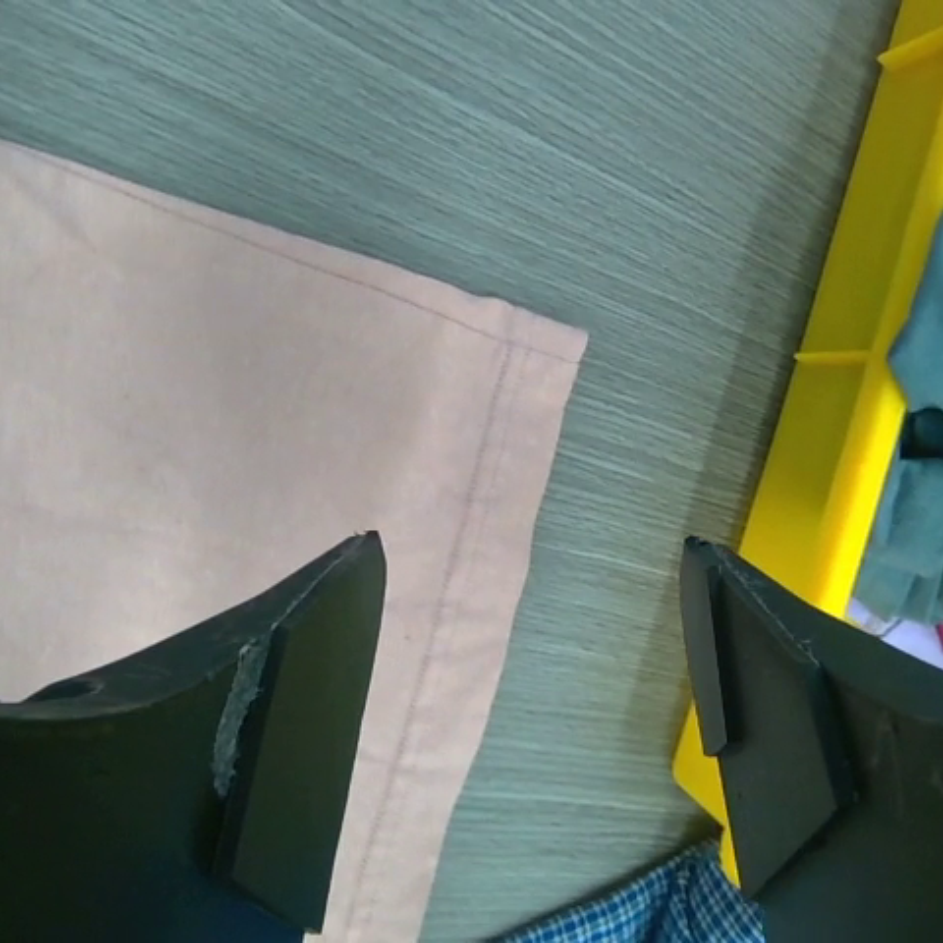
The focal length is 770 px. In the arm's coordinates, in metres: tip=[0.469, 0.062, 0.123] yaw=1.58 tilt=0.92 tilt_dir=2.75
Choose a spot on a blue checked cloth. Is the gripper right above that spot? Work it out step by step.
Blue checked cloth: pixel (684, 902)
Spot straight below the gripper: (391, 513)
Gap right in the image ≈ 0.107 m
Gap up in the image ≈ -0.150 m
Image right, in the arm's axes = (cos(yaw), sin(yaw)) = (cos(1.58), sin(1.58)) = (-0.009, 1.000)
Image up, in the arm's axes = (-sin(yaw), cos(yaw)) = (-1.000, -0.009)
Move = gap right × image right + gap up × image up = 0.107 × (-0.009, 1.000) + (-0.150) × (-1.000, -0.009) = (0.149, 0.108) m
New position = tip + move = (0.469, 0.062) + (0.149, 0.108) = (0.618, 0.170) m
Distance to move = √(0.149² + 0.108²) = 0.184 m
Lined up (within 0.02 m)? 0.184 ≥ 0.02, so no
